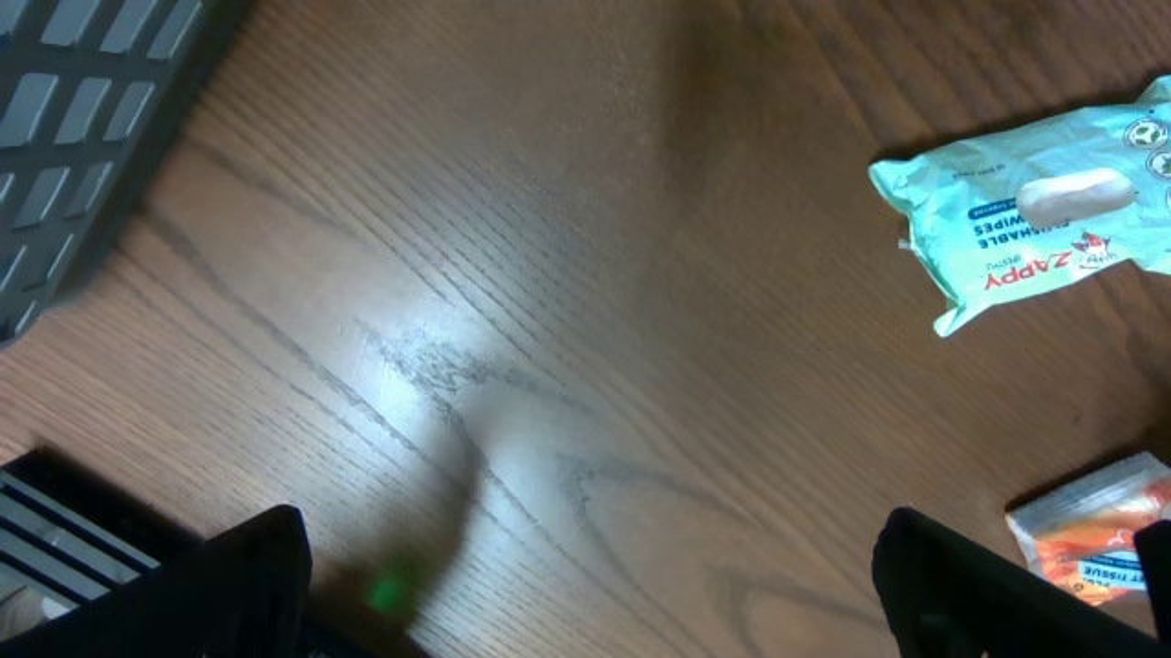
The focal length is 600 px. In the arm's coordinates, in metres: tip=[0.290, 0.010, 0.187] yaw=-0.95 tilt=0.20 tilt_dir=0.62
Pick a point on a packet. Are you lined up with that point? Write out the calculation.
Packet: at (1074, 529)
Spot straight below the gripper: (591, 295)
Gap right in the image ≈ 0.241 m
Gap up in the image ≈ -0.110 m
Image right, in the arm's axes = (cos(yaw), sin(yaw)) = (cos(-0.95), sin(-0.95)) = (0.582, -0.813)
Image up, in the arm's axes = (-sin(yaw), cos(yaw)) = (0.813, 0.582)
Move = gap right · image right + gap up · image up = 0.241 · (0.582, -0.813) + (-0.110) · (0.813, 0.582) = (0.051, -0.260) m
Target = tip + move = (0.290, 0.010) + (0.051, -0.260) = (0.341, -0.250) m
Distance to move = √(0.051² + (-0.260)²) = 0.265 m
Lined up (within 0.02 m)? 0.265 ≥ 0.02, so no
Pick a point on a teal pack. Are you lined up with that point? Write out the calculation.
Teal pack: at (998, 262)
Spot straight below the gripper: (591, 295)
Gap right in the image ≈ 0.167 m
Gap up in the image ≈ 0.024 m
Image right, in the arm's axes = (cos(yaw), sin(yaw)) = (cos(-0.95), sin(-0.95)) = (0.582, -0.813)
Image up, in the arm's axes = (-sin(yaw), cos(yaw)) = (0.813, 0.582)
Move = gap right · image right + gap up · image up = 0.167 · (0.582, -0.813) + 0.024 · (0.813, 0.582) = (0.117, -0.122) m
Target = tip + move = (0.290, 0.010) + (0.117, -0.122) = (0.407, -0.112) m
Distance to move = √(0.117² + (-0.122)²) = 0.169 m
Lined up (within 0.02 m)? 0.169 ≥ 0.02, so no
